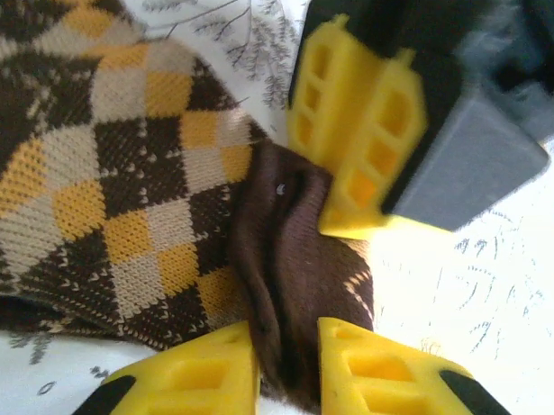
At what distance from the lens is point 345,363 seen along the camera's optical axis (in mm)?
68

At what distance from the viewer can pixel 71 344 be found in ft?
0.288

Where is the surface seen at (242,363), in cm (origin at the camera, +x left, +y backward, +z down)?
(0.7, -6.8, 3.0)

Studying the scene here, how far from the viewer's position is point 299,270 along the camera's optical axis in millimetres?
102

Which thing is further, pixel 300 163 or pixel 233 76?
pixel 233 76

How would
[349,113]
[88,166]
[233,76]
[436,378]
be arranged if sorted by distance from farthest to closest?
[233,76], [349,113], [88,166], [436,378]

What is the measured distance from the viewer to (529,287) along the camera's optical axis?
0.657 feet

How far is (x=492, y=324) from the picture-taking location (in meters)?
0.172

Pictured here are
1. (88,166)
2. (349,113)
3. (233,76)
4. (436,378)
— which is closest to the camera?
(436,378)

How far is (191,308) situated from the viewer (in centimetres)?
9.4

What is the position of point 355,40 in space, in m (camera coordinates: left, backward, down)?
(-0.022, -0.097, -0.046)

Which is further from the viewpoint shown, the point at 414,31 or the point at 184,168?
the point at 184,168

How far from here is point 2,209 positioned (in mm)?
74

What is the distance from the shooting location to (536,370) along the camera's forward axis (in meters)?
0.177

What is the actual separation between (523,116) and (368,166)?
42mm

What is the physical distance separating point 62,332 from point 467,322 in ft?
0.539

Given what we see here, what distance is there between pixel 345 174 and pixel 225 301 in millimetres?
50

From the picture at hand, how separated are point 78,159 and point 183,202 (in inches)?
1.09

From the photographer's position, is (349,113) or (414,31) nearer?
(414,31)

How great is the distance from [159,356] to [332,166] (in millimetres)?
78

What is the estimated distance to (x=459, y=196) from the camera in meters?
0.093

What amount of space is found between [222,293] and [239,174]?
36 mm

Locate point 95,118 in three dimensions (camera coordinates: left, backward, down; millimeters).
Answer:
(45, -87, -22)
